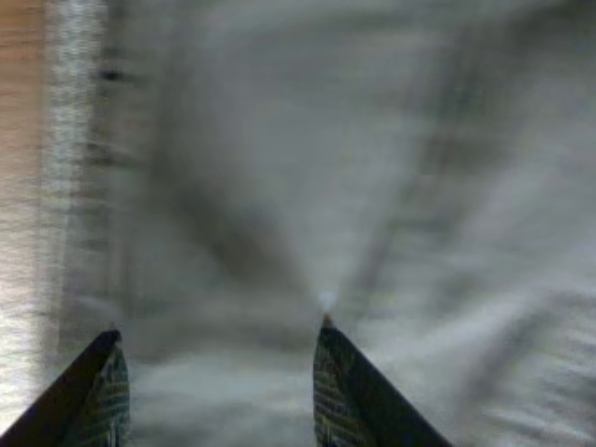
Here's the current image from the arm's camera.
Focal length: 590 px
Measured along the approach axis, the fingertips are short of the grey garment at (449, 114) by 2.6 cm.
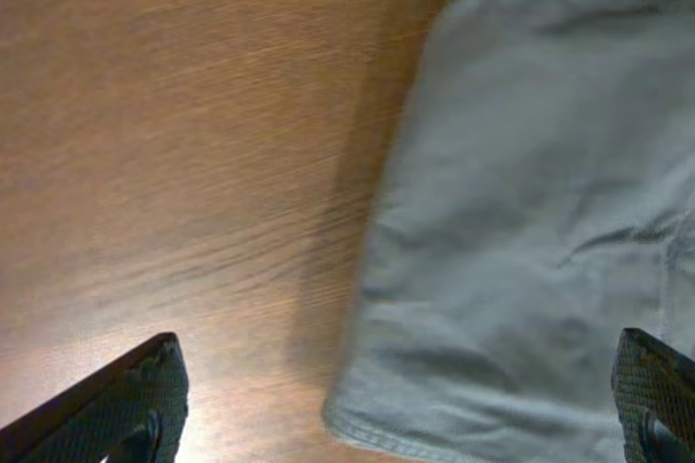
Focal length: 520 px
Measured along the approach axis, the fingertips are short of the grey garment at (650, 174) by 17.7 cm.
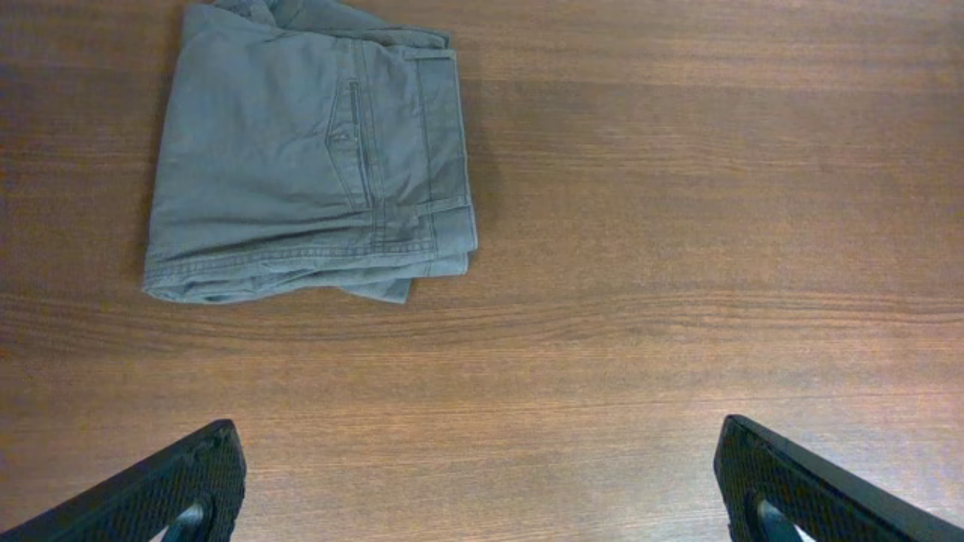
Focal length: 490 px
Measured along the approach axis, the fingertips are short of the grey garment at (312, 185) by 35.8 cm.
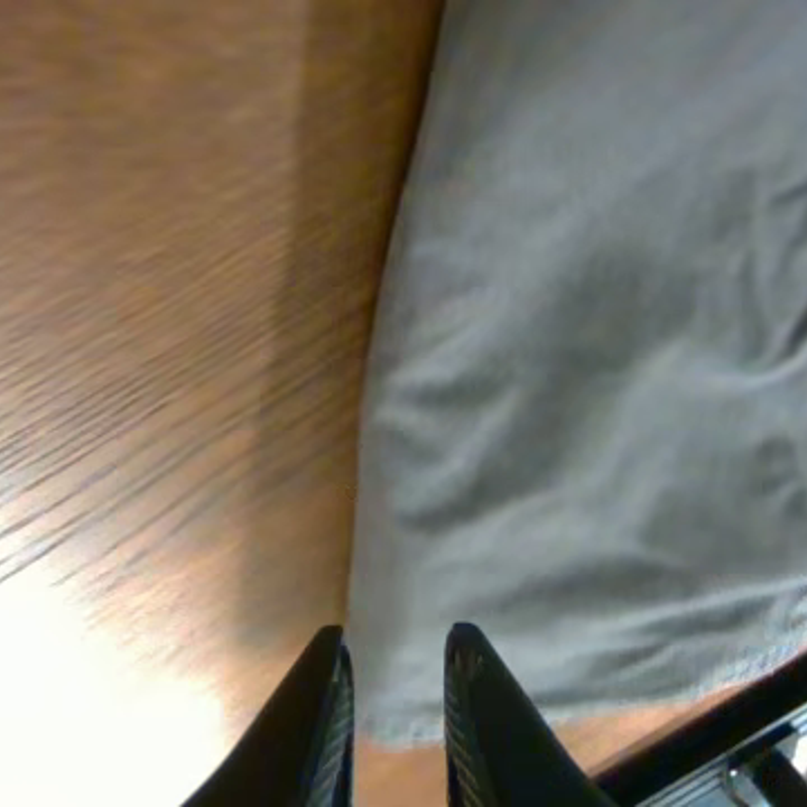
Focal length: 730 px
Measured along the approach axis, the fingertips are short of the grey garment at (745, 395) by 10.4 cm.
